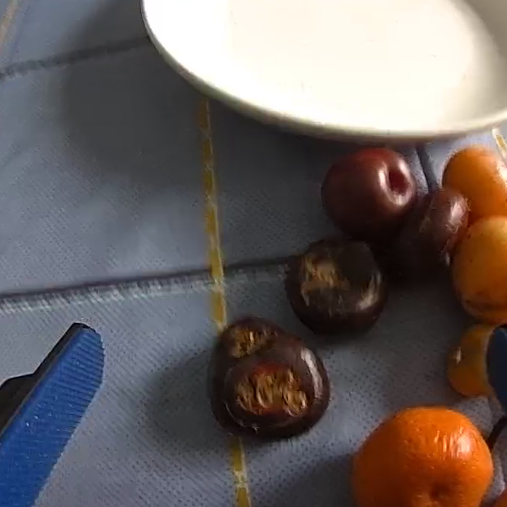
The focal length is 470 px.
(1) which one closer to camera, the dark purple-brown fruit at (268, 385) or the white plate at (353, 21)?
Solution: the dark purple-brown fruit
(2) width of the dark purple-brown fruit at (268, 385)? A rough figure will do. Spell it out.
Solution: four centimetres
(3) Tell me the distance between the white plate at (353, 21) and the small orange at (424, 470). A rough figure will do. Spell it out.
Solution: twenty-five centimetres
